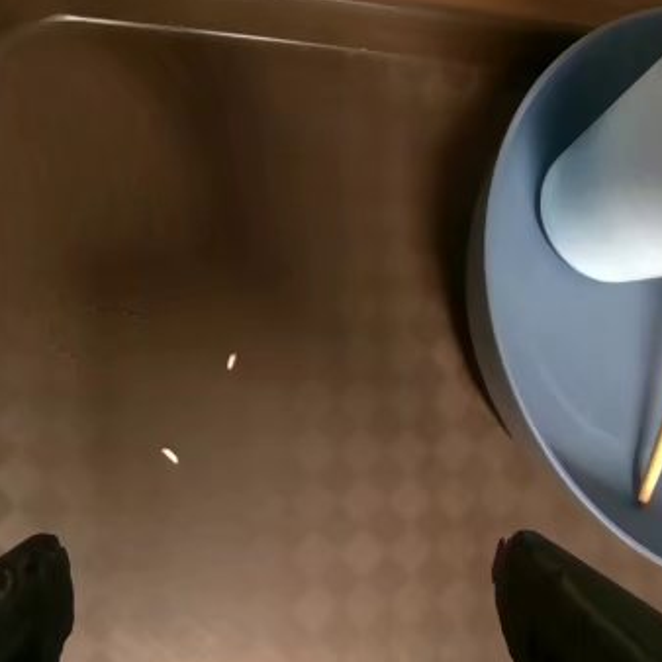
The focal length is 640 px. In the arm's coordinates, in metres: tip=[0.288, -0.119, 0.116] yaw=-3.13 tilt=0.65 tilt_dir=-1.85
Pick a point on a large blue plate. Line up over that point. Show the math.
Large blue plate: at (580, 339)
Where the gripper would land: (194, 499)
Offset right in the picture ≈ 0.147 m
Offset up in the picture ≈ 0.060 m
Picture right, in the arm's axes = (cos(yaw), sin(yaw)) = (cos(-3.13), sin(-3.13)) = (-1.000, -0.012)
Picture up, in the arm's axes = (-sin(yaw), cos(yaw)) = (0.012, -1.000)
Move = offset right × picture right + offset up × picture up = 0.147 × (-1.000, -0.012) + 0.060 × (0.012, -1.000) = (-0.146, -0.062) m
Target = tip + move = (0.288, -0.119) + (-0.146, -0.062) = (0.142, -0.181) m
Length of the move = √((-0.146)² + (-0.062)²) = 0.159 m
Lined up already (within 0.02 m)? 0.159 ≥ 0.02, so no
